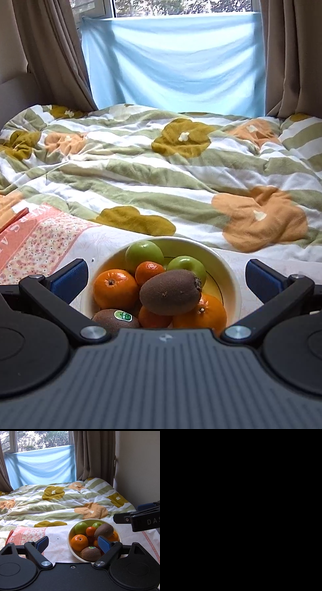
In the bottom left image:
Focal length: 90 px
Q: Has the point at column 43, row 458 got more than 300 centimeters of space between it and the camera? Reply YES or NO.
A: NO
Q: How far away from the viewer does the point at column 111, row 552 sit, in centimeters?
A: About 7.7 centimeters from the camera.
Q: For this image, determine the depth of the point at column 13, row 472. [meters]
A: That's 1.154 meters.
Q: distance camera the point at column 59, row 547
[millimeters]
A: Its depth is about 315 millimeters.
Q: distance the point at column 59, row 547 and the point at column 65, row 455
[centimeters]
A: ~138.8 centimeters
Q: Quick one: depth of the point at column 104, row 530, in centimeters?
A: Its depth is about 27.7 centimeters.
